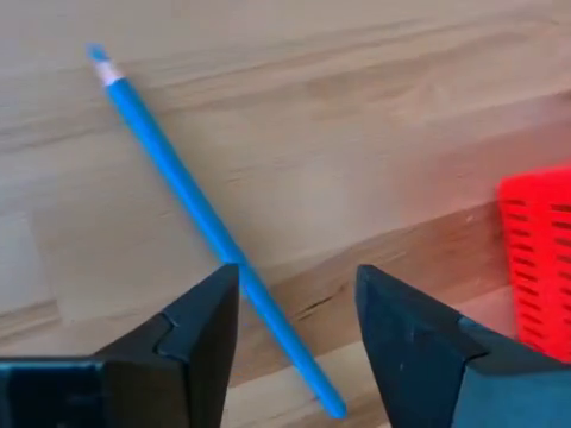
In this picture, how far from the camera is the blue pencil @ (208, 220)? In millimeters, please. About 142 mm.
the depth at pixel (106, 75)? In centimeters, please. I'd estimate 13.1 cm.
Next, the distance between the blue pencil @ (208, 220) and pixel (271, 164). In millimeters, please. The distance is about 34 mm.
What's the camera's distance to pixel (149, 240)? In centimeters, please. I'd say 14.1 cm.
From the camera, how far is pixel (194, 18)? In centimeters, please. Roughly 14.0 cm from the viewpoint.
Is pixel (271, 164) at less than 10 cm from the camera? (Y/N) N
